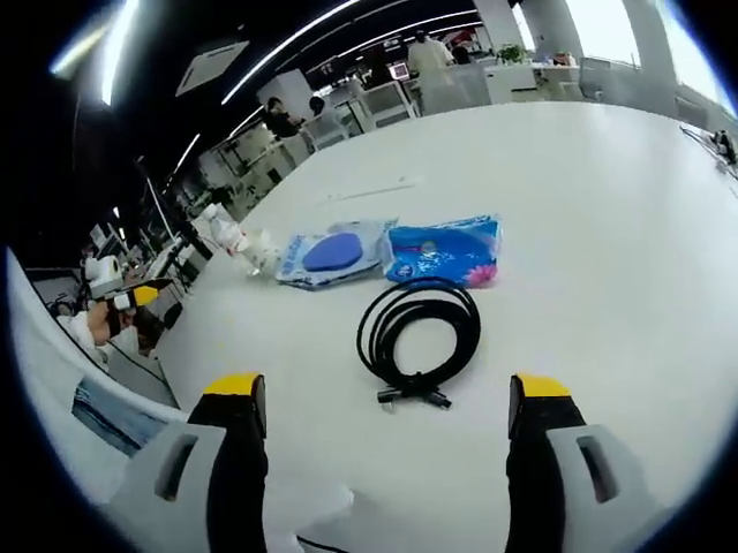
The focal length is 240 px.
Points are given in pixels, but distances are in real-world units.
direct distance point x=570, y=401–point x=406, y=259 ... 238mm
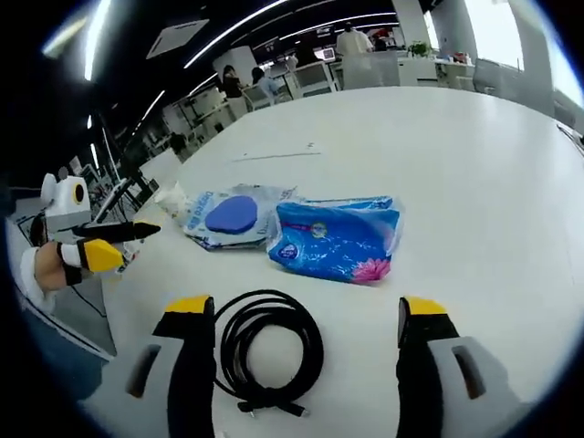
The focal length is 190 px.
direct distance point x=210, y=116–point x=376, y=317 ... 5192mm
